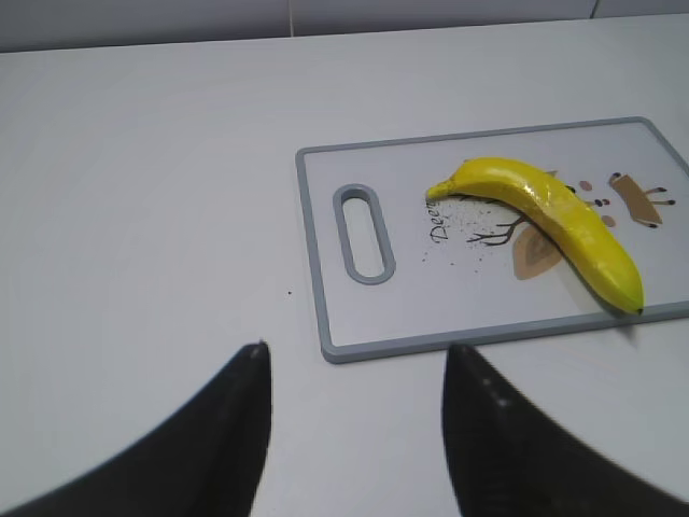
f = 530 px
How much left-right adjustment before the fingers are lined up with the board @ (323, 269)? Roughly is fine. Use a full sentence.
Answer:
The left/right gap between the gripper fingers and the board @ (323, 269) measures 2 centimetres left.
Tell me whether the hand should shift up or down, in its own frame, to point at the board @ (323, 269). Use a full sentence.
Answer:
In gripper coordinates, the vertical direction toward the board @ (323, 269) is down.
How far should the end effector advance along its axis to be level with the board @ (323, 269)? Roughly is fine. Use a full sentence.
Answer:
Counting only the direction the gripper points, the board @ (323, 269) is ahead of the jaw tips by 28 centimetres.
